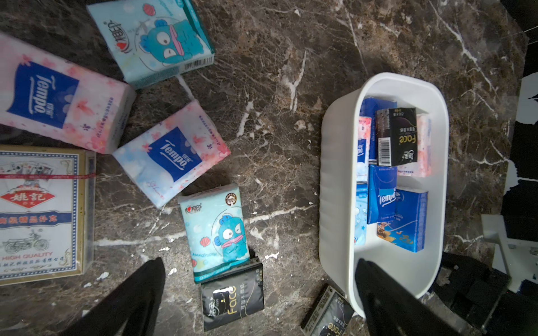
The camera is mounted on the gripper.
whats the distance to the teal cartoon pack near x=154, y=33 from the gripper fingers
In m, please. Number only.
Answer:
0.171
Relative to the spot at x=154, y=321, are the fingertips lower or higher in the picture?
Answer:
higher
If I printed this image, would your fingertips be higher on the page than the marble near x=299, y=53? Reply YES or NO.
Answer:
NO
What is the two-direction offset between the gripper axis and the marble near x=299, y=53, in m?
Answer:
0.043 right, 0.096 up
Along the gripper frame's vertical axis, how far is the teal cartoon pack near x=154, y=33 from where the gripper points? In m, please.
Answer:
0.106 up
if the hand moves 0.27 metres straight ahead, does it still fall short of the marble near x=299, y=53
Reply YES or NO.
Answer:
NO
